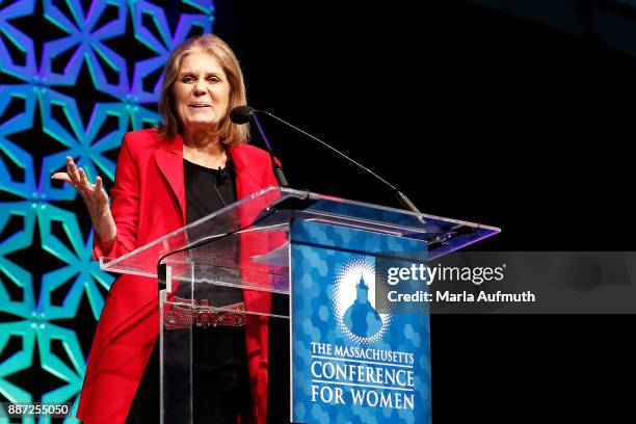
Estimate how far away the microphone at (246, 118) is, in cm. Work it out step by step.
Edges: (232, 109), (289, 184)
True size across the view ~ 23.2 cm
Size in pixels = sqrt((289 - 232)**2 + (184 - 109)**2) = 94 px
Focal length ~ 2160 px
Distance = focal length * true size / size in pixels = 2160 * 23.2 / 94 = 533.1 cm
